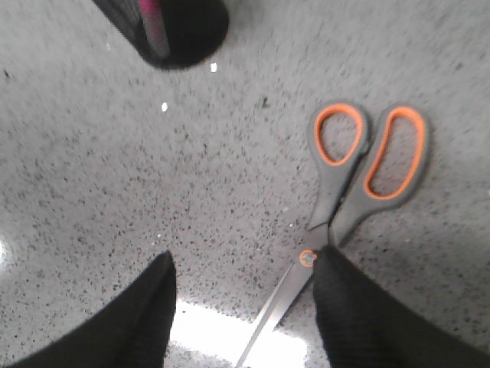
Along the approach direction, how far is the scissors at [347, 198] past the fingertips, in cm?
Approx. 11.7 centimeters.
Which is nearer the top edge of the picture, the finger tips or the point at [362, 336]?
The finger tips.
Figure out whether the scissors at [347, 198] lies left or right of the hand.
Right.
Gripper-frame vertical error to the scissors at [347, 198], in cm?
Down by 2.6 centimeters.
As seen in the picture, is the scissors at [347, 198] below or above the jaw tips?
Above.
